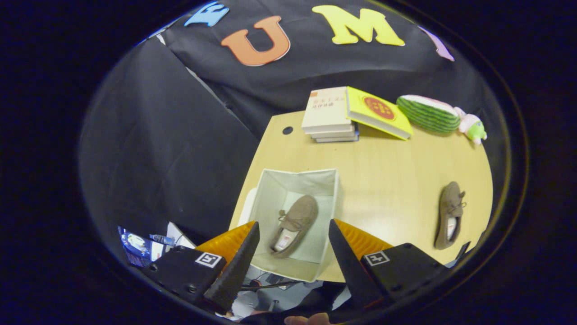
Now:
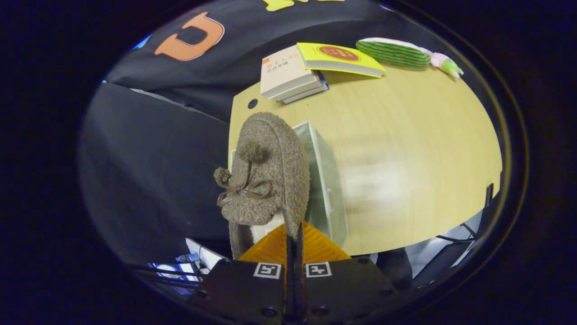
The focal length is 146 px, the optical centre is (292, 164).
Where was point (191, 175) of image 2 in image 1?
[203, 171]
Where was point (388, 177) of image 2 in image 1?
[379, 228]
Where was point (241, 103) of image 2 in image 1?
[277, 126]
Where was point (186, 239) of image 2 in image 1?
[170, 223]
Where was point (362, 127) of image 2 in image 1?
[373, 181]
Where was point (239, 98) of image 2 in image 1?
[276, 119]
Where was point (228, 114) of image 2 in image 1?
[261, 130]
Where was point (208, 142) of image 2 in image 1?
[232, 148]
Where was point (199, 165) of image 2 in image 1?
[215, 165]
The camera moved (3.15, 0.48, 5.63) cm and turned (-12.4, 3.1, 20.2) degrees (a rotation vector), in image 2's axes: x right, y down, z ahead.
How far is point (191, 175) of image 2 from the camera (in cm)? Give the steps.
Same point in image 1: (203, 171)
Lens distortion: too large to triangulate
Depth by eye ≈ 72.6 cm
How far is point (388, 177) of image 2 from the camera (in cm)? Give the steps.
Same point in image 1: (379, 228)
Lens distortion: too large to triangulate
Depth by eye ≈ 28.6 cm
